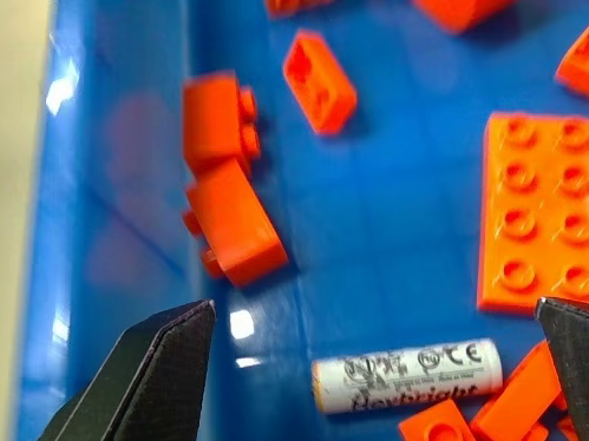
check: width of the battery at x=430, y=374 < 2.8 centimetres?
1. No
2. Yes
2.

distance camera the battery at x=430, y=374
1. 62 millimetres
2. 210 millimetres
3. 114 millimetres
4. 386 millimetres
3.

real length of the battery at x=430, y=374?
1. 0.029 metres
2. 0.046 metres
2.

